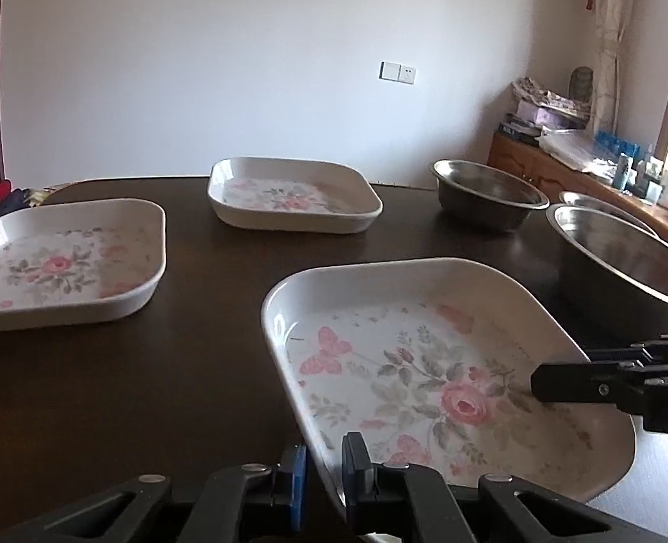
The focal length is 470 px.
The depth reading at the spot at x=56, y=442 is 0.16 meters.
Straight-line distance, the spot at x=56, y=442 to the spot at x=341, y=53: 2.07 meters.
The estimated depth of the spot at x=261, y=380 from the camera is 0.21 meters.
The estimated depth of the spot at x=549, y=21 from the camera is 1.98 meters.
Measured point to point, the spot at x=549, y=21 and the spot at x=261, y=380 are 2.51 meters apart.
